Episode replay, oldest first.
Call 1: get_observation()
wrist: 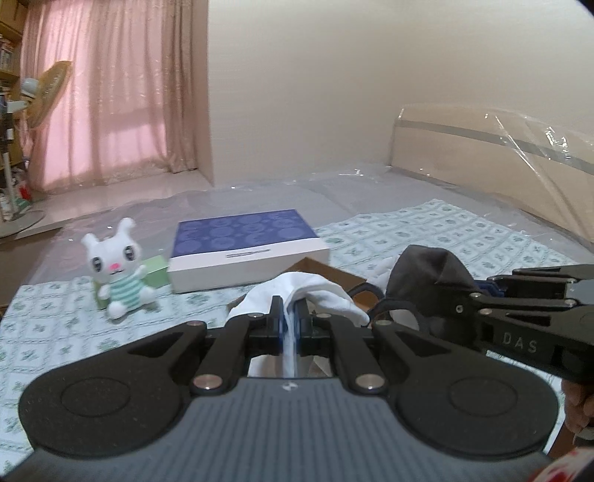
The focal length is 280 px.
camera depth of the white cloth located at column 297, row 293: 0.14 m.
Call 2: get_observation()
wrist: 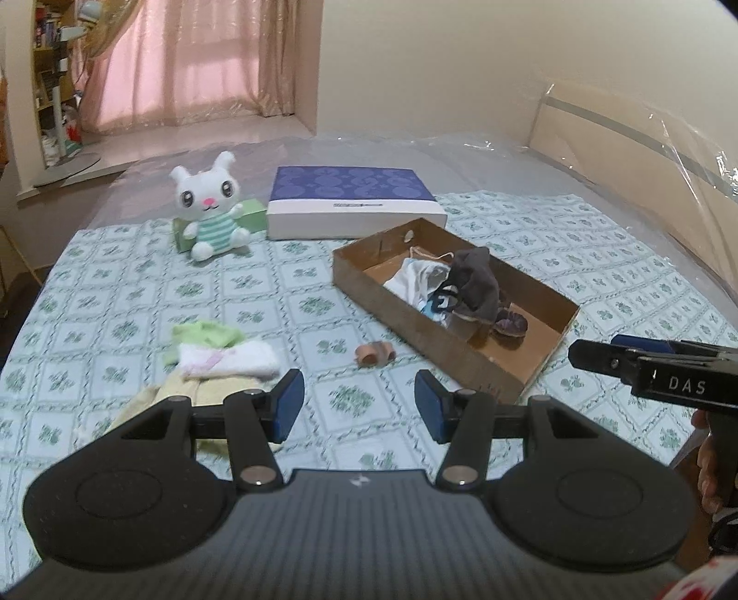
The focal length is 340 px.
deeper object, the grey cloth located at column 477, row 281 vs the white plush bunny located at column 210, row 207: The white plush bunny.
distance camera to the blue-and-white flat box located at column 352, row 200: 0.68 m.
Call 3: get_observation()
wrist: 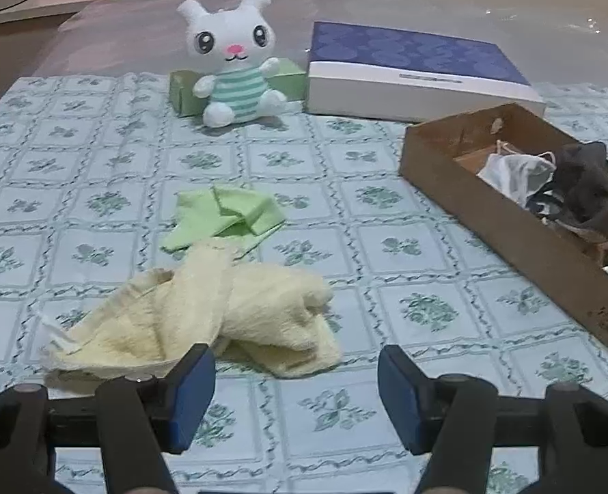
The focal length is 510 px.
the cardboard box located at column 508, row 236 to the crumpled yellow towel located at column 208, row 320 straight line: 0.31 m.
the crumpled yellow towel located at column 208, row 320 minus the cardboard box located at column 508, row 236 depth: -0.13 m.
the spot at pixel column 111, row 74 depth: 0.79 m.
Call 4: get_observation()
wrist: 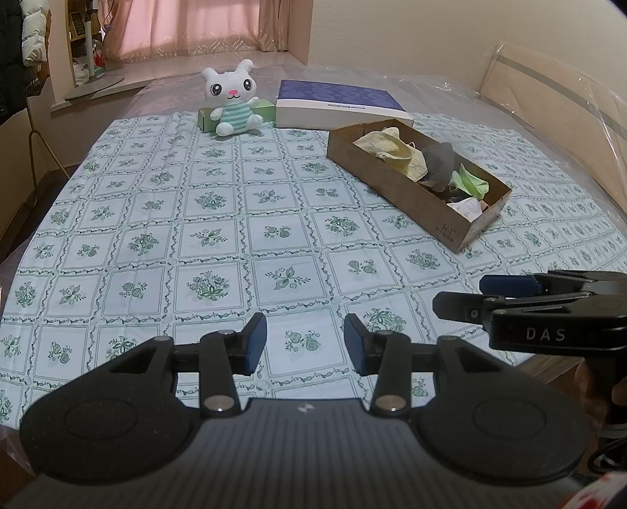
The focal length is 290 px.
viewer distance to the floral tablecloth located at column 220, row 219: 0.43 m.
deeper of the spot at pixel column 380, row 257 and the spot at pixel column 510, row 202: The spot at pixel column 510, row 202.
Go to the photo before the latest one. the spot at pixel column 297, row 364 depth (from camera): 0.38 m.
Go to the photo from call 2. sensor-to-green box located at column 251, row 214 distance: 0.65 m.
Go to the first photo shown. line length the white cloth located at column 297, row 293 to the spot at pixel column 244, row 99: 1.36 m.
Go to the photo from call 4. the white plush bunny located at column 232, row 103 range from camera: 0.60 m.
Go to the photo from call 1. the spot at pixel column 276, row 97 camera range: 1.33 m.
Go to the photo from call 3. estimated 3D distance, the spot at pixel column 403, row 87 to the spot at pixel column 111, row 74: 0.48 m.
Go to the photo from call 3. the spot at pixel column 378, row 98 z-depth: 0.70 m.
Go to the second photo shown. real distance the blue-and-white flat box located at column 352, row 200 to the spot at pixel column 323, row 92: 0.86 m.
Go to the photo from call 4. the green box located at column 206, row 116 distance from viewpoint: 0.63 m.
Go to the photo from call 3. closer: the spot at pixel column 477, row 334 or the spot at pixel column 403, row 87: The spot at pixel column 477, row 334.
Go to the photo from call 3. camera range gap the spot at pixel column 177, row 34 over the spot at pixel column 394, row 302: 0.52 m.
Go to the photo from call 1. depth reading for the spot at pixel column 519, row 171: 1.00 m.
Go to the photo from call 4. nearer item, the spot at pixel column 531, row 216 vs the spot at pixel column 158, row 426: The spot at pixel column 158, row 426.
